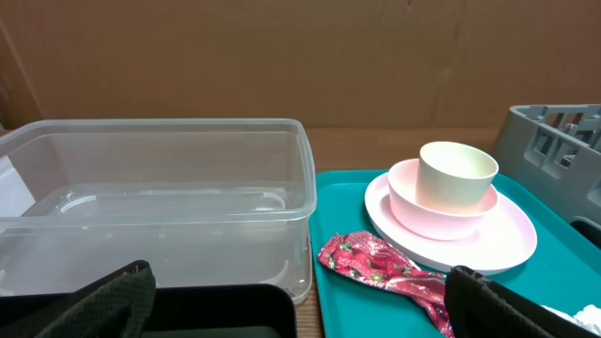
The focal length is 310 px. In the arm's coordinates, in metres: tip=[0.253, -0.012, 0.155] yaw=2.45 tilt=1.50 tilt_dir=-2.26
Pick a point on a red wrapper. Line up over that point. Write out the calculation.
Red wrapper: pixel (358, 254)
Spot straight below the gripper: below the picture
Offset right in the picture ≈ 0.061 m
Offset up in the picture ≈ 0.148 m
Picture right, in the arm's axes = (cos(yaw), sin(yaw)) = (cos(2.45), sin(2.45)) = (-0.770, 0.638)
Picture up, in the arm's axes = (-sin(yaw), cos(yaw)) = (-0.638, -0.770)
Move = offset right × picture right + offset up × picture up = 0.061 × (-0.770, 0.638) + 0.148 × (-0.638, -0.770) = (-0.141, -0.075) m
Goal = tip + move = (0.253, -0.012) + (-0.141, -0.075) = (0.112, -0.087) m
Distance to move = √((-0.141)² + (-0.075)²) = 0.160 m
Lined up before moving (within 0.02 m)? 0.160 ≥ 0.02, so no
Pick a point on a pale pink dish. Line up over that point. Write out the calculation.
Pale pink dish: pixel (441, 225)
Spot straight below the gripper: below the picture
Offset right in the picture ≈ 0.152 m
Offset up in the picture ≈ 0.179 m
Picture right, in the arm's axes = (cos(yaw), sin(yaw)) = (cos(2.45), sin(2.45)) = (-0.770, 0.638)
Picture up, in the arm's axes = (-sin(yaw), cos(yaw)) = (-0.638, -0.770)
Move = offset right × picture right + offset up × picture up = 0.152 × (-0.770, 0.638) + 0.179 × (-0.638, -0.770) = (-0.231, -0.041) m
Goal = tip + move = (0.253, -0.012) + (-0.231, -0.041) = (0.022, -0.053) m
Distance to move = √((-0.231)² + (-0.041)²) = 0.235 m
Lined up before moving (within 0.02 m)? 0.235 ≥ 0.02, so no
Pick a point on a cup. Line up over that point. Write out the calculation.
Cup: pixel (464, 186)
Spot straight below the gripper: below the picture
Offset right in the picture ≈ 0.161 m
Offset up in the picture ≈ 0.182 m
Picture right, in the arm's axes = (cos(yaw), sin(yaw)) = (cos(2.45), sin(2.45)) = (-0.770, 0.638)
Picture up, in the arm's axes = (-sin(yaw), cos(yaw)) = (-0.638, -0.770)
Move = offset right × picture right + offset up × picture up = 0.161 × (-0.770, 0.638) + 0.182 × (-0.638, -0.770) = (-0.240, -0.037) m
Goal = tip + move = (0.253, -0.012) + (-0.240, -0.037) = (0.013, -0.049) m
Distance to move = √((-0.240)² + (-0.037)²) = 0.243 m
Lined up before moving (within 0.02 m)? 0.243 ≥ 0.02, so no
